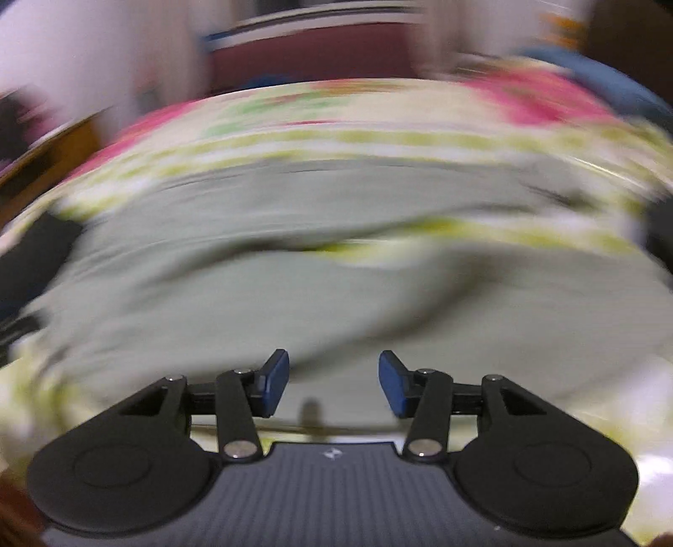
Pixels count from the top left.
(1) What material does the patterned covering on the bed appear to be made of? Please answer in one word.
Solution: Fabric
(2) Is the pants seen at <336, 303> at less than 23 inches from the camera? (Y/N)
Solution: Y
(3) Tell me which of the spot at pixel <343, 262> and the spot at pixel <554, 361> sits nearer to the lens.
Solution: the spot at pixel <554, 361>
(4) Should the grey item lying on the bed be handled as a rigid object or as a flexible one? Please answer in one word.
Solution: Flexible
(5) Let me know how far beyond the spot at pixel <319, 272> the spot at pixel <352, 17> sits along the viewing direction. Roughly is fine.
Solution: ~52 inches
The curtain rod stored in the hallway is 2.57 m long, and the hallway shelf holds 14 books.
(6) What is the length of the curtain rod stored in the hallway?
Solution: 2.57 m
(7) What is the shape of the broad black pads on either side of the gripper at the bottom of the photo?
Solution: The pads are rounded, with a roughly circular outline.
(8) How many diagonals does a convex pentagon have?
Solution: A convex pentagon has five diagonals.
